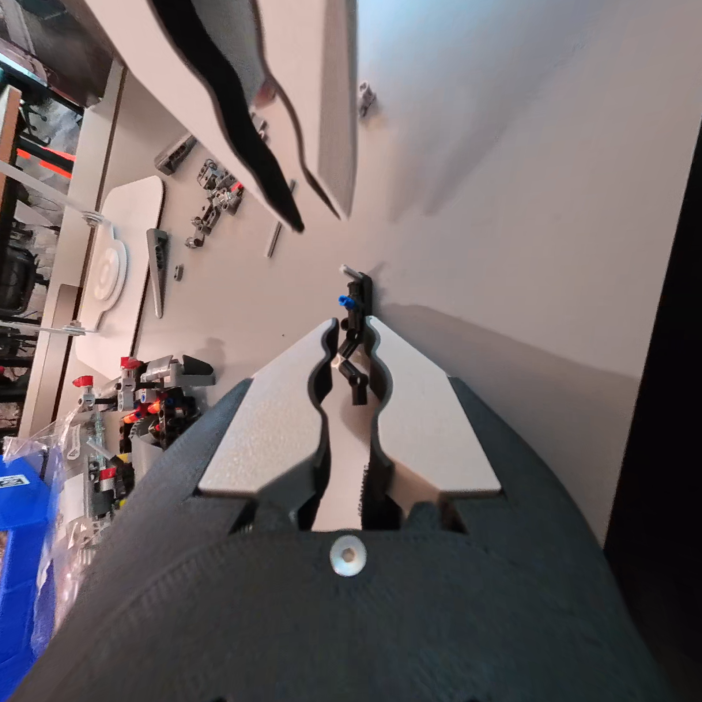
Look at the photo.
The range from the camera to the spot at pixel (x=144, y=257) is 31 cm.
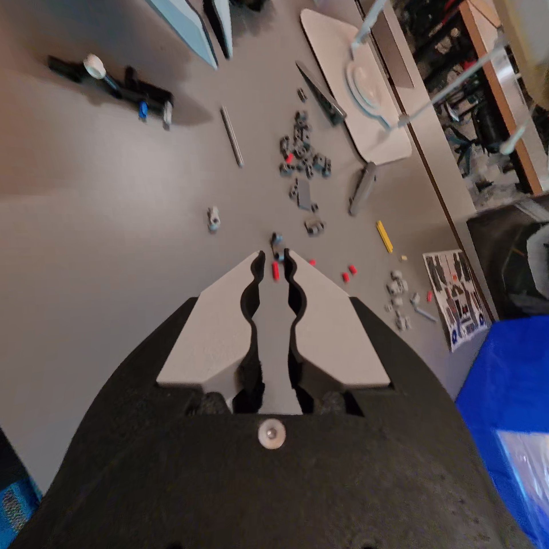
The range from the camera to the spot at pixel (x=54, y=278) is 13 cm.
